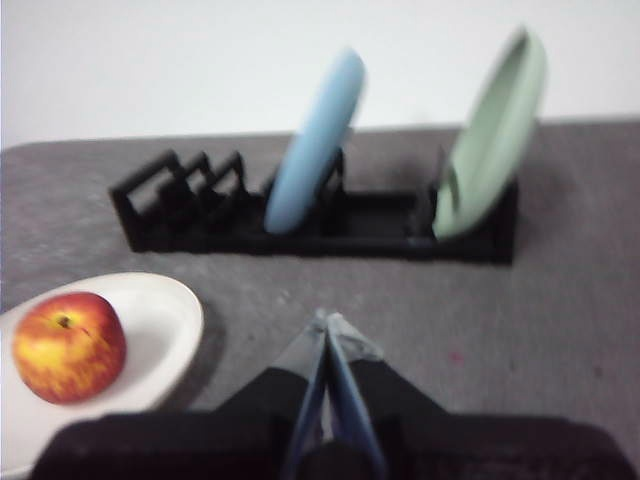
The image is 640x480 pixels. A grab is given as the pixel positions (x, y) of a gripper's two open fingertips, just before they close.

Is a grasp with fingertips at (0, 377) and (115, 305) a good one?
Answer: Yes

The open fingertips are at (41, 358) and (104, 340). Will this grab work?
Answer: No

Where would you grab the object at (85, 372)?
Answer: [[4, 384], [134, 315]]

